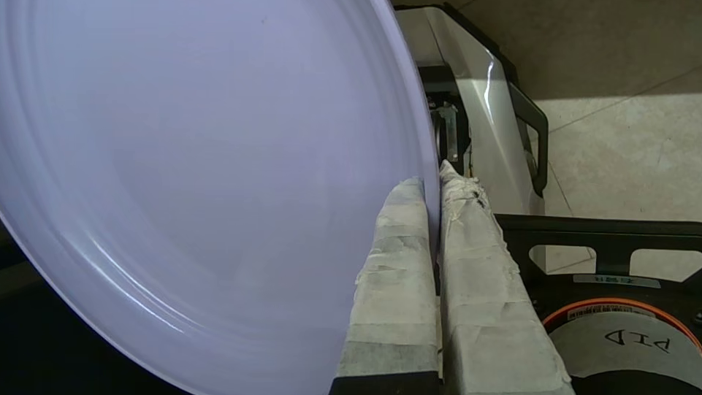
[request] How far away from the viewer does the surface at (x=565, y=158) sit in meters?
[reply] 0.930
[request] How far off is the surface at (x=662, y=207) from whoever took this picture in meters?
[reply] 0.887
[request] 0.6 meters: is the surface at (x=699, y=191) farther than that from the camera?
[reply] yes
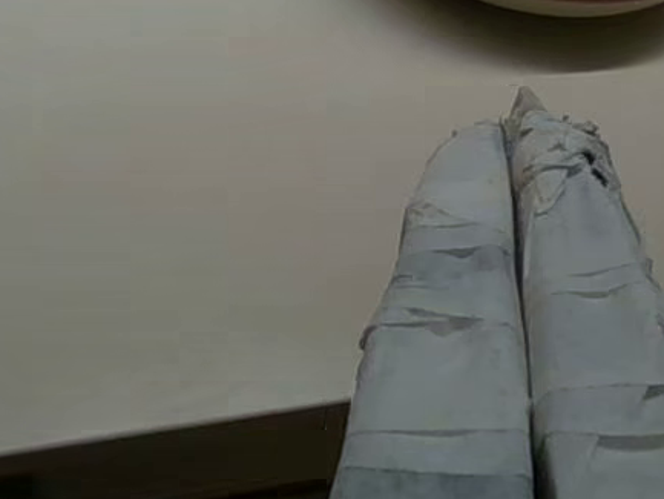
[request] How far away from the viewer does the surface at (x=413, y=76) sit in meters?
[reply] 0.378
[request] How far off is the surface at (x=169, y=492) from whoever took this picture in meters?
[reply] 0.329
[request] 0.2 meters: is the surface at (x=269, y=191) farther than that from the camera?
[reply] yes
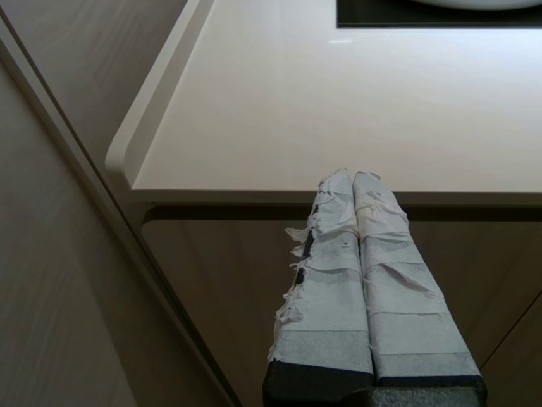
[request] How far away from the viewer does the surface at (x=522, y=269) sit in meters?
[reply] 0.404
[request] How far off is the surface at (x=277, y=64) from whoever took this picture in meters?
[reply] 0.500
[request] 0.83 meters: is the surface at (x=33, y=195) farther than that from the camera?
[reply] no
